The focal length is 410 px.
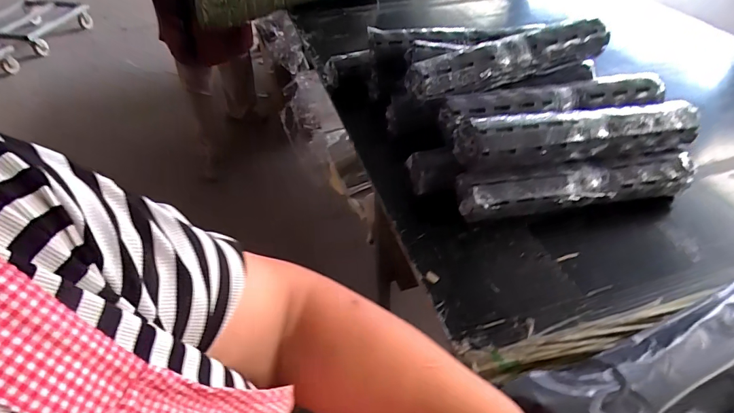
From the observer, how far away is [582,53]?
810 millimetres

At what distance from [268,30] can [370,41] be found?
1200 mm

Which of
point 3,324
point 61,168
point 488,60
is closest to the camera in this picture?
point 3,324

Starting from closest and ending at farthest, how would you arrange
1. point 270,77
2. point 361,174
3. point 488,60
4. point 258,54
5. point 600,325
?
point 600,325 < point 488,60 < point 361,174 < point 270,77 < point 258,54

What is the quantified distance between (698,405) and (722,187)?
19.37 inches

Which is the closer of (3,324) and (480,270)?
(3,324)

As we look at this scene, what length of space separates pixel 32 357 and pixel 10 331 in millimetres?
13

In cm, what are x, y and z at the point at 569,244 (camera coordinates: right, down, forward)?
(32.2, 6.0, 64.5)

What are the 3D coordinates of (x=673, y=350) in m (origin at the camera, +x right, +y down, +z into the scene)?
(0.343, 0.161, 0.456)

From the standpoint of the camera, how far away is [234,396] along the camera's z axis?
0.22 metres

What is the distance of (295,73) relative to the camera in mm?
1948

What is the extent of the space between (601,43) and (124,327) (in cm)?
93.0

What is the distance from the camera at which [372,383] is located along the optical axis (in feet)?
1.01

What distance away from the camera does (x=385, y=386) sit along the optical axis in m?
0.31

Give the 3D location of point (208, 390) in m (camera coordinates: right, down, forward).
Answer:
(-0.081, 0.094, 0.208)

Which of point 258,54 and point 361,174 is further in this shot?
point 258,54

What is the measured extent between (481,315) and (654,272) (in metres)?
0.28

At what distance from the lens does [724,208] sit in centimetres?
70.0

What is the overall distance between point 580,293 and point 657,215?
24.8cm

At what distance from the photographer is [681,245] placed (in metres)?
0.64

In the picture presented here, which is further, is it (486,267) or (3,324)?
(486,267)

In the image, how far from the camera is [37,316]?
16.0 cm

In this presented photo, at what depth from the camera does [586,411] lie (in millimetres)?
410
